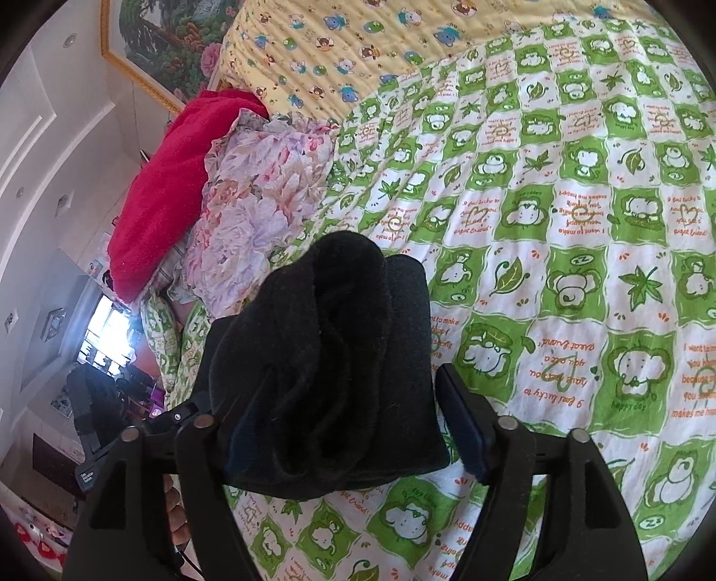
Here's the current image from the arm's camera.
The range from the camera to point [399, 233] is 235 millimeters.
Straight-line distance, point [147, 216] to point [399, 233]: 502 millimeters.
In this photo, of point [390, 153] and point [305, 259], the one closer to the camera is point [305, 259].
Depth comparison of point [574, 239] and point [147, 216]: the farther is point [147, 216].
Straight-line distance, point [221, 150] to point [574, 239]: 570 millimeters.
The 3D distance between point [185, 98] and point [305, 259] comes to 1449 millimeters.
Point [185, 98] has a depth from the camera of 882 millimeters.
Seen from the camera, point [221, 150] lies at a depth of 445 millimeters.
